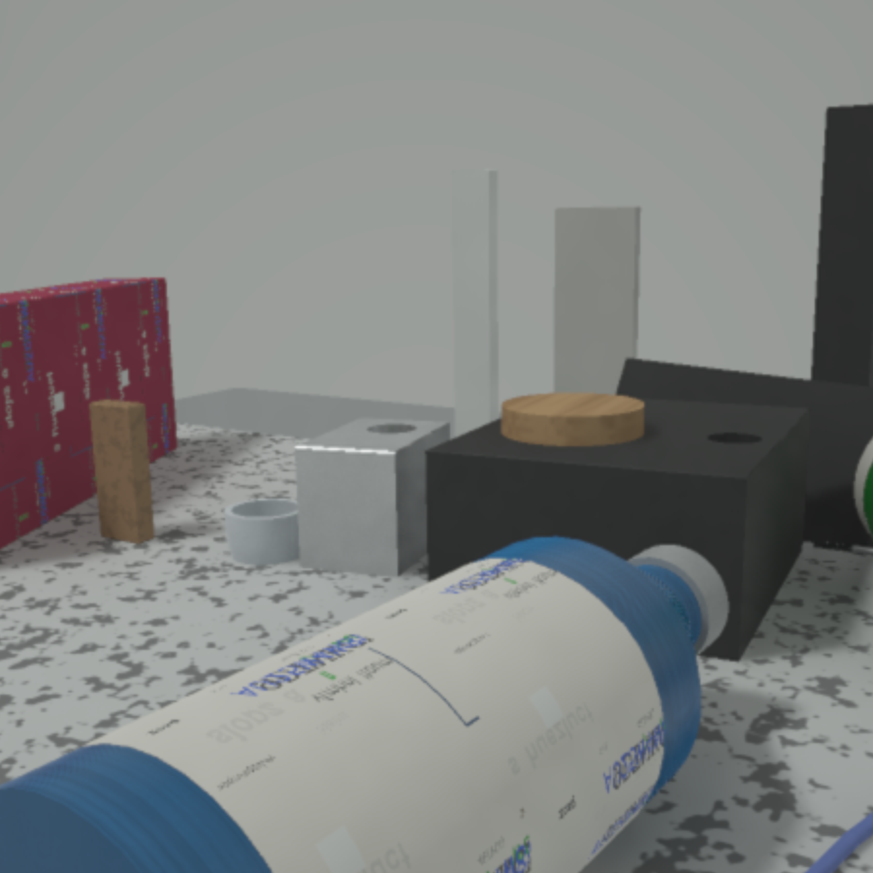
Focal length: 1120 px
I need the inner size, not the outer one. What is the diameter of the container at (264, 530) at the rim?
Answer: 1.1 inches
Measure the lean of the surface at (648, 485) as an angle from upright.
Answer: 0°
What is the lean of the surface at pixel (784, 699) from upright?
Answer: 90°
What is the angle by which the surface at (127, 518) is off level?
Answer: 90°
